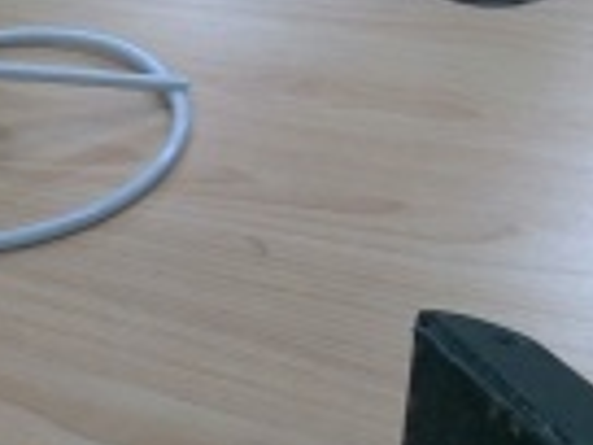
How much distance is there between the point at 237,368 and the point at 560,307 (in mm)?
85

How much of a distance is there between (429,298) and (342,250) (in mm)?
29

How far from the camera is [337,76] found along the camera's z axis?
1.162ft

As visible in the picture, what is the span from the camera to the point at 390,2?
40.1cm

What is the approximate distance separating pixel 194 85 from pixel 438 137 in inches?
3.46

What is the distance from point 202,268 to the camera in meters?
0.27

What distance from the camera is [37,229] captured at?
27.1 centimetres

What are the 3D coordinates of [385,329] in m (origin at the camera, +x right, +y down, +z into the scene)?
(0.022, 0.028, 0.249)

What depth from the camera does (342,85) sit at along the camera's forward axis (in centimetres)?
34.9

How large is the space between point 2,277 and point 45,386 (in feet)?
0.15

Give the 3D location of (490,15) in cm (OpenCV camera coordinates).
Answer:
(7.0, -7.7, 39.1)

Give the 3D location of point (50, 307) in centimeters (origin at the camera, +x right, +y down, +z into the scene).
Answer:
(-6.7, 2.3, 25.1)

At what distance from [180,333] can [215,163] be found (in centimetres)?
7.9

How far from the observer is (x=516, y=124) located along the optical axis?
1.080 ft

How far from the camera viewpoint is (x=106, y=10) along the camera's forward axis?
395 mm

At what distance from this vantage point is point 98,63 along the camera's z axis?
359 mm

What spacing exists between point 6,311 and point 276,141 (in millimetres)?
112

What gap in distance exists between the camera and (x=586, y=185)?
303mm
